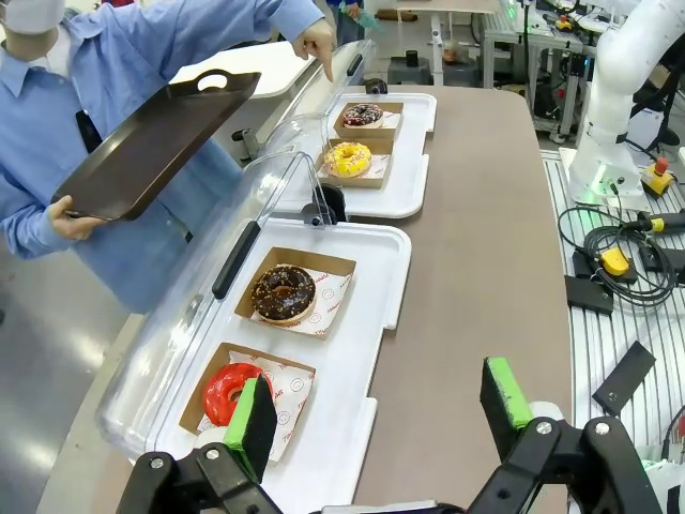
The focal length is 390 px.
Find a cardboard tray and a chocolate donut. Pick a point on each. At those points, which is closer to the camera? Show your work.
Cardboard tray: pixel (381, 133), depth: about 79.4 cm
Chocolate donut: pixel (284, 291), depth: about 54.4 cm
Comparison: 54.4 < 79.4
Closer: chocolate donut
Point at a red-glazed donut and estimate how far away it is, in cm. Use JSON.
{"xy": [222, 391], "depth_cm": 44.3}
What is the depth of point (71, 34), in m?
0.46
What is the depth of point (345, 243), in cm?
61.7
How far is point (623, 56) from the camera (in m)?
0.54
